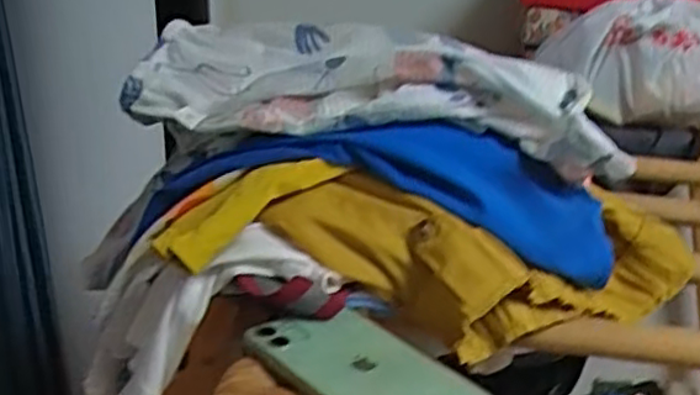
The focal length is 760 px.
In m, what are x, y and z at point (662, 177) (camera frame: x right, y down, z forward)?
(0.383, -0.025, 0.913)

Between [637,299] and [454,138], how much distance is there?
206 mm

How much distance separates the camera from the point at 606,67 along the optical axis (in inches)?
40.74

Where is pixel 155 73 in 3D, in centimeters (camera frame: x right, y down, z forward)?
(-15.4, -9.8, 61.8)

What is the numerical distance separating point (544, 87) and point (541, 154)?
0.06 m

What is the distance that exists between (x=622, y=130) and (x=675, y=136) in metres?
0.08

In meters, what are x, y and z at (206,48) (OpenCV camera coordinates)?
(-0.118, -0.123, 0.640)

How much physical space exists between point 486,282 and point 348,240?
10.0 cm

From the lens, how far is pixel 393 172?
53.5 cm

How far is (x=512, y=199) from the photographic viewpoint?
0.53 metres

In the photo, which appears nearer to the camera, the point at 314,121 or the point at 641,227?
the point at 314,121

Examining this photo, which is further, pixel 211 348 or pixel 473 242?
pixel 211 348

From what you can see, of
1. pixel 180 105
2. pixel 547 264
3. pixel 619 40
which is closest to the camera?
pixel 547 264

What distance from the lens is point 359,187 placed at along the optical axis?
541mm

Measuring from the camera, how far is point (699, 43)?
1.01 m

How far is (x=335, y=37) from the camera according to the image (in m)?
0.63

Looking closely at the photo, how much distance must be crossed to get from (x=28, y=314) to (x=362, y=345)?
1106mm

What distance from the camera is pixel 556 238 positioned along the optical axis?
52.8 cm

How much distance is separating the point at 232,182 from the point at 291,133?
0.188 ft

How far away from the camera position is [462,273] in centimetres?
48.1

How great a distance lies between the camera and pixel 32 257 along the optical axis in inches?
51.78

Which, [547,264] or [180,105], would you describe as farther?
[180,105]

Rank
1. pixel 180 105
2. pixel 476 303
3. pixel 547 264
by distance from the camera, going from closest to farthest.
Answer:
pixel 476 303 → pixel 547 264 → pixel 180 105
